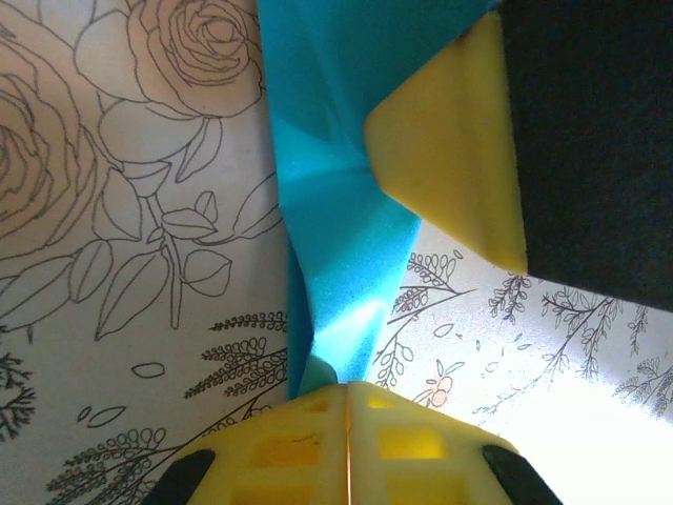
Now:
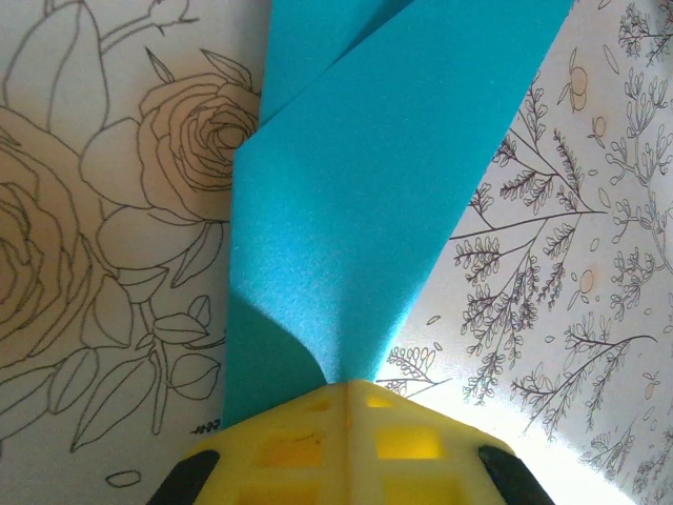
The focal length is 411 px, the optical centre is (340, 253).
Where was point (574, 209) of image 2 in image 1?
hidden
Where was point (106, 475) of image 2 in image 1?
[131, 365]
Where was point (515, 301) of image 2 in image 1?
hidden
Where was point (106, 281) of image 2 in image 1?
[112, 174]
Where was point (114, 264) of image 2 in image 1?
[117, 157]
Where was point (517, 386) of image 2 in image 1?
[552, 303]
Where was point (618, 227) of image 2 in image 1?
hidden
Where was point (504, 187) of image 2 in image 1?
hidden
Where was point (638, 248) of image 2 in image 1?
out of view
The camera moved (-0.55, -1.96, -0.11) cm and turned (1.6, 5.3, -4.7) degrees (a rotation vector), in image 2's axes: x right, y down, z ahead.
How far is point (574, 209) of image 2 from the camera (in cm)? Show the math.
Match in image 1: hidden, so can't triangulate
Depth ≈ 13.9 cm
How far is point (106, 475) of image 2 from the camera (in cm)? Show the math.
Match in image 1: (131, 365)
Lens distortion: small
Corrected for the turn = (131, 365) rotated by (-1.6, -5.3, 4.7) degrees = (69, 364)
Disparity in y = 364 − 475 = -111 px
Pixels from centre = 364 − 253 = 111 px
Depth = (focal length × move down − pixels from centre × move ahead) ÷ disparity = (411 × (-1.96) − 111 × (-0.11)) ÷ (-111) = (-805.56 − (-12.21)) ÷ (-111) = -793.35 ÷ (-111) = 7.1 cm
